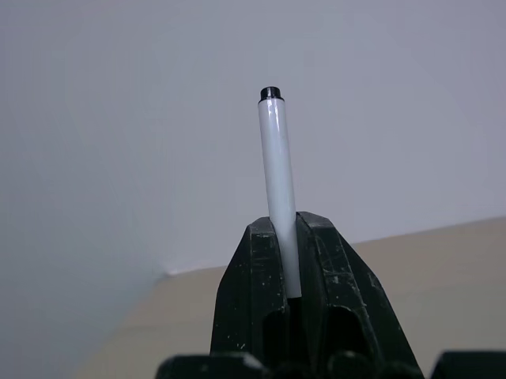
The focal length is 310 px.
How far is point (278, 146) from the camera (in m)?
0.093
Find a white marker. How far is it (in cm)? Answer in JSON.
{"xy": [277, 165], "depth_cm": 9.2}
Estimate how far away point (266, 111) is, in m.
0.094
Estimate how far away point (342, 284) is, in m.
0.062
